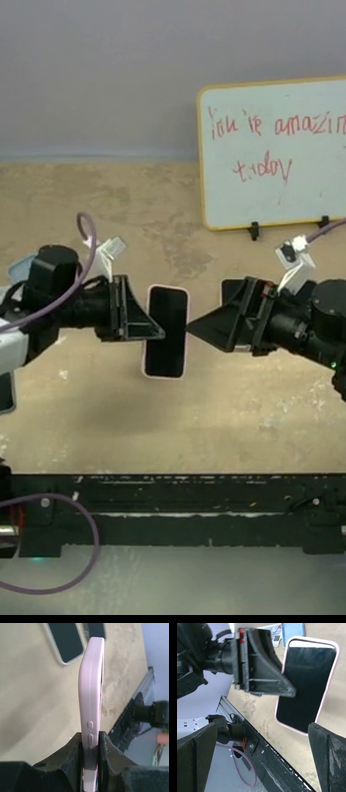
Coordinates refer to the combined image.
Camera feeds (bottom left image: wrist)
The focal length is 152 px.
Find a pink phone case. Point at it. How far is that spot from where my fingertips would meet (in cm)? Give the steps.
Where the fingertips would meet: pixel (91, 734), depth ~ 14.8 cm
Pink phone case: pixel (90, 682), depth ~ 8.3 cm
Ahead = object depth - fingertip depth = 8.3 - 14.8 = -6.5 cm
Right of the fingertips ~ 0.3 cm
Down from the fingertips ~ -3.9 cm
Total distance = sqrt(ahead**2 + right**2 + down**2) = sqrt((-6.5)**2 + 0.3**2 + (-3.9)**2) = 7.6 cm
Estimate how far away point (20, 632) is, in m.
0.213
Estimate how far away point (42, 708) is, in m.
0.251
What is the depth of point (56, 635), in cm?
25.2
